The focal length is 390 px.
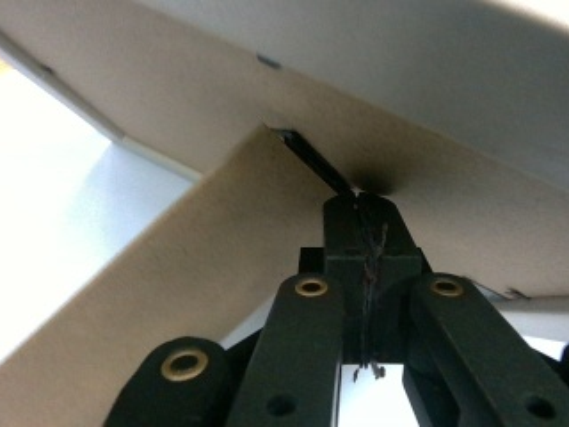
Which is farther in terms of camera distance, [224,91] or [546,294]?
[546,294]

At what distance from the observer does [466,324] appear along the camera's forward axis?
0.061m

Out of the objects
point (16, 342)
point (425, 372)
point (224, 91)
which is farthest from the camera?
point (16, 342)

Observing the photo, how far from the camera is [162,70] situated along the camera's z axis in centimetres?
12.2

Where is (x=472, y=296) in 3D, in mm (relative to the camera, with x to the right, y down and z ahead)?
(35, 15, 69)

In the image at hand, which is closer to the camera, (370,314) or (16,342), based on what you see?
(370,314)

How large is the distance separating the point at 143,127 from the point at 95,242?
0.069m

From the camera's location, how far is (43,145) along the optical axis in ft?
0.843

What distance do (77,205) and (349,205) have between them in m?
0.187

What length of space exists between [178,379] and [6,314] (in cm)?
19.0

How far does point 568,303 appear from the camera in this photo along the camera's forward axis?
0.138 metres

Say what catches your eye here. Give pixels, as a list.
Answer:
- fold-out stand leg [164,267]

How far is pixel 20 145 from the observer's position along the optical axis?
256 mm

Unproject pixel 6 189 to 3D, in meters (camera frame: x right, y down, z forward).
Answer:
(-0.161, -0.014, 0.239)

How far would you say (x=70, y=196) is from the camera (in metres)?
0.238

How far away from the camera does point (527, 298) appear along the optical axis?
16.5 centimetres

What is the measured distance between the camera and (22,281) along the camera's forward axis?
21.0 cm

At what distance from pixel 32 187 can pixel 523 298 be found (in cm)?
27.3
